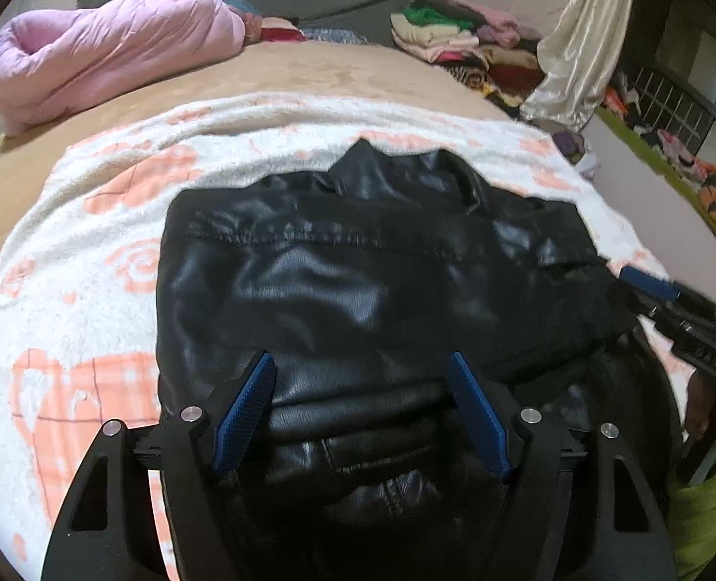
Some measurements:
Camera-to-black leather jacket at pixel x=360, y=274 range (meters)?
Answer:
0.170 m.
What's the z-distance of point x=230, y=280 from the camera (meters)?
Answer:
0.153 m.
Would you say point x=550, y=141 sits under 0.25 m away from the camera? Reply YES or NO.
Answer:
NO.
